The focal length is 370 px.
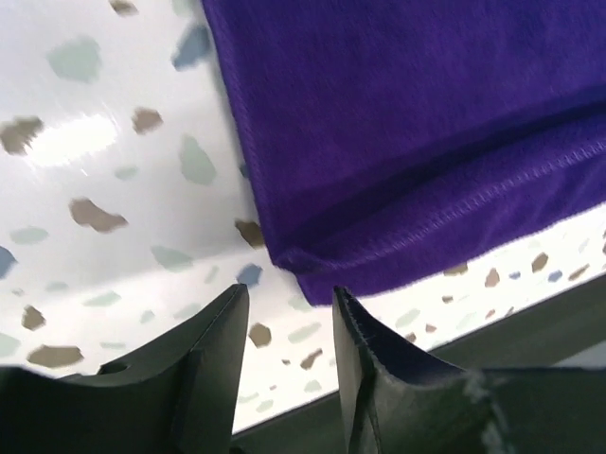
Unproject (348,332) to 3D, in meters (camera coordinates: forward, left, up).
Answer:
(0.095, -0.010, -0.026)

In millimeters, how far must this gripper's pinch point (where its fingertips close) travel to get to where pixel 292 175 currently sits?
47

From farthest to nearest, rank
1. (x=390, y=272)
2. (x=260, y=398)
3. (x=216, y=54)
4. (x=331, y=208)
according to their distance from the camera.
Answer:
(x=260, y=398) > (x=390, y=272) > (x=331, y=208) > (x=216, y=54)

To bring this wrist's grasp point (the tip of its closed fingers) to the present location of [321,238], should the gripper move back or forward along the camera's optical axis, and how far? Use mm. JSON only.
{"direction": "forward", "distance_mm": 21}

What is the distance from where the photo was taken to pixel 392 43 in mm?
133

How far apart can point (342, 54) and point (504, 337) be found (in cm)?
27.6

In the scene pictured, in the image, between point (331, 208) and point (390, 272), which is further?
point (390, 272)

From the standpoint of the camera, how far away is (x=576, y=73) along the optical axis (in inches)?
6.61

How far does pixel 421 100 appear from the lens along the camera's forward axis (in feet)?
0.494

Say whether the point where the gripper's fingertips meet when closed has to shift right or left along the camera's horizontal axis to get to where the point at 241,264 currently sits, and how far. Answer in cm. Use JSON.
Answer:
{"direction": "left", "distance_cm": 2.4}

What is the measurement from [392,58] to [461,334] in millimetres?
224

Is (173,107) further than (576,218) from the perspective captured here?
No

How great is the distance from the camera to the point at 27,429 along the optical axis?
0.117ft

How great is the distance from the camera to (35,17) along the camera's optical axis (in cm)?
10.3

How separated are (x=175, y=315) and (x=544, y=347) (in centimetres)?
33.2

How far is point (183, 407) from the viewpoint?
6.9 centimetres

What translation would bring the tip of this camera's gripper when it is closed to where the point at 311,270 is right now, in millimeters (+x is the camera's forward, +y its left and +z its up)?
(26, -9, 5)

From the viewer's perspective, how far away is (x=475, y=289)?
0.835 ft

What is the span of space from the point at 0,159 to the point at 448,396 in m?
0.146

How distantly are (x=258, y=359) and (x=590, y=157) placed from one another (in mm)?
218

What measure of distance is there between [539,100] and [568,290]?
7.96 inches

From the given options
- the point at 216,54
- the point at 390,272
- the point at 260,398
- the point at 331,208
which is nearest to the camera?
the point at 216,54

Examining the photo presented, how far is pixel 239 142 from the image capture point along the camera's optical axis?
0.142 m

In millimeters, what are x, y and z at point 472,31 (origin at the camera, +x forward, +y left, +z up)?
(140, -63, 76)

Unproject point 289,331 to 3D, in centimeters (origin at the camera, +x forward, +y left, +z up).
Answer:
(21.5, 1.2, -5.9)

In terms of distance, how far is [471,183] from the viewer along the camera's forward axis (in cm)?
17.4

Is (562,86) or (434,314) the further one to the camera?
(434,314)
